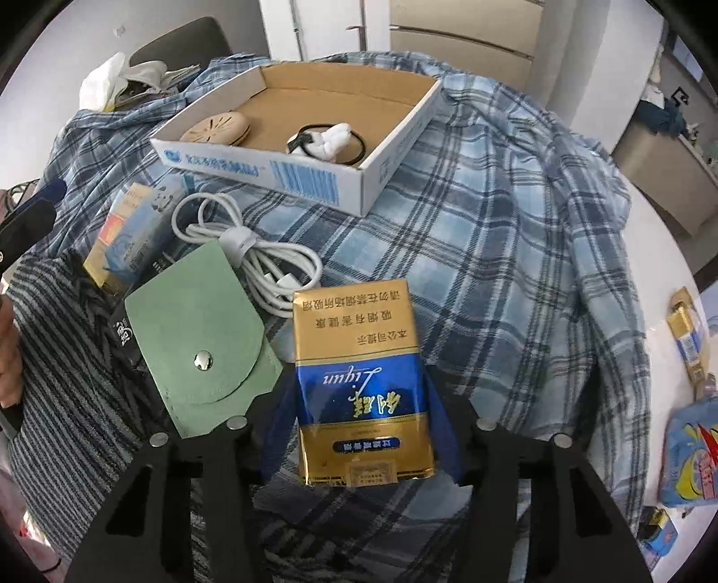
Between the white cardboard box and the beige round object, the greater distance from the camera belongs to the beige round object.
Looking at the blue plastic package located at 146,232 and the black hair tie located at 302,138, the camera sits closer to the blue plastic package.
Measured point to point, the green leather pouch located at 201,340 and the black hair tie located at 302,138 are 15.5 cm apart.
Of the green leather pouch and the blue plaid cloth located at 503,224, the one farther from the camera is the blue plaid cloth.
